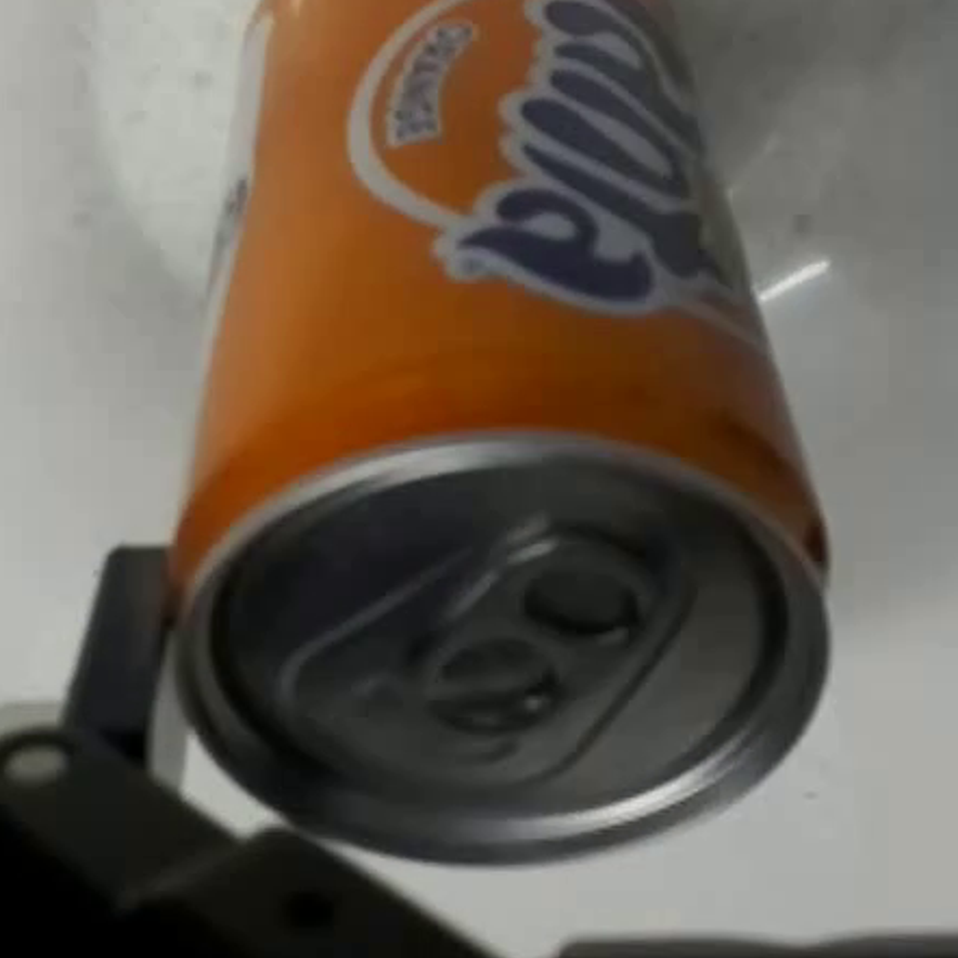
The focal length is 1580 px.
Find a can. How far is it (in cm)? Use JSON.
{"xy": [497, 534], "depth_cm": 12.5}
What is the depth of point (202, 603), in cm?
13.1
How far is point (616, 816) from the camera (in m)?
0.141
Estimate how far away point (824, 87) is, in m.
0.213
